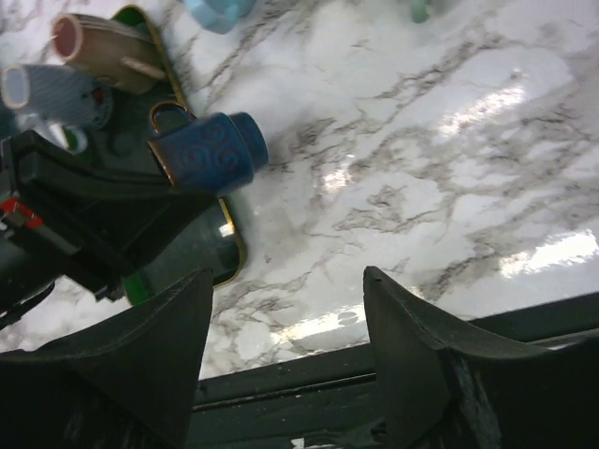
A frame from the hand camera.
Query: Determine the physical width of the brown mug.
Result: About 6.0 cm
